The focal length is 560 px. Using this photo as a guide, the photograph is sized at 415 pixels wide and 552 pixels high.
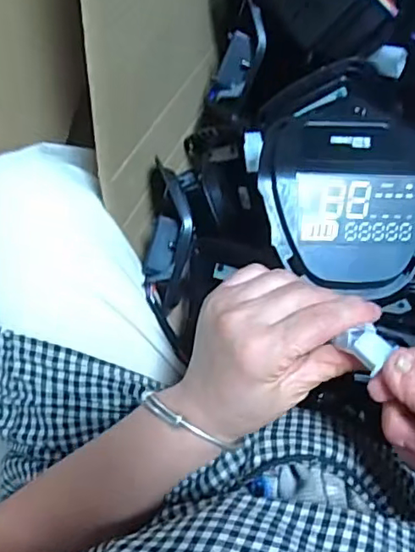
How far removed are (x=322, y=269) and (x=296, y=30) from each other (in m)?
0.222

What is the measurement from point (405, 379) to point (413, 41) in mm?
311

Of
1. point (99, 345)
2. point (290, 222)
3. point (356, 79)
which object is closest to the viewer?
point (290, 222)

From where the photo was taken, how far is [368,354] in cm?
29.7

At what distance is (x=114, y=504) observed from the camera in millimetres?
335

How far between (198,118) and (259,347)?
35.3 centimetres

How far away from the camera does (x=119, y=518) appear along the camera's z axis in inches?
13.16

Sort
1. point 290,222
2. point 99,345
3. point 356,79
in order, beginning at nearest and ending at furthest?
point 290,222
point 99,345
point 356,79

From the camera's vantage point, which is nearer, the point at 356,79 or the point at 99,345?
the point at 99,345

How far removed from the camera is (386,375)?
0.944 feet

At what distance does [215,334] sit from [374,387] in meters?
0.096

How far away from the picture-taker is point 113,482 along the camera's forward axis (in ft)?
1.125

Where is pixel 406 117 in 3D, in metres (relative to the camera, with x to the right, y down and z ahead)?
(0.178, -0.136, 0.513)

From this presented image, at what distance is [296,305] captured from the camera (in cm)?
32.2

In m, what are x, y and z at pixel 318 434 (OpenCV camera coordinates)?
(0.077, 0.110, 0.370)

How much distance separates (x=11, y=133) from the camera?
0.515 meters

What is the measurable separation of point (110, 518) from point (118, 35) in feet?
1.006

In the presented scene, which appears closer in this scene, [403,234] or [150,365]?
[403,234]

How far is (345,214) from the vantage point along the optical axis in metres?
0.378

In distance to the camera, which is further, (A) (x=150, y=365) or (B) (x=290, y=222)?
(A) (x=150, y=365)

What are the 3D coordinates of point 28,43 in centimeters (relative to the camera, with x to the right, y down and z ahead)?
(-13.8, -17.6, 50.5)

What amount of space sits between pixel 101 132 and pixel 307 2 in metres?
0.199

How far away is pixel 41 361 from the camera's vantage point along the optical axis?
0.431 m
